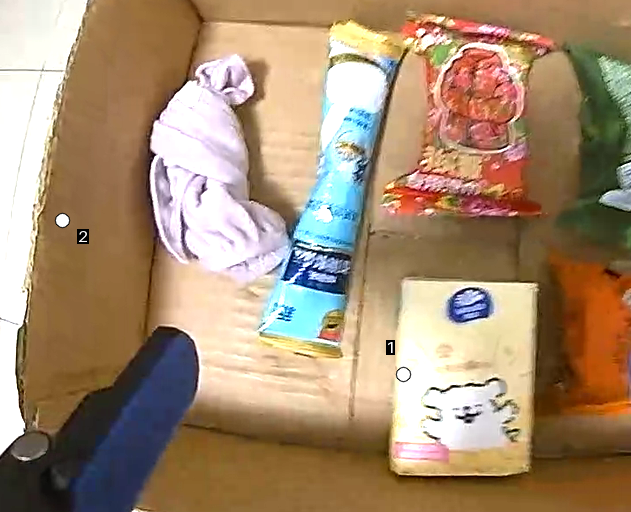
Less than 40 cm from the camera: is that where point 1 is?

yes

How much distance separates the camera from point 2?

around 21.4 cm

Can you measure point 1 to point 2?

around 16.2 cm

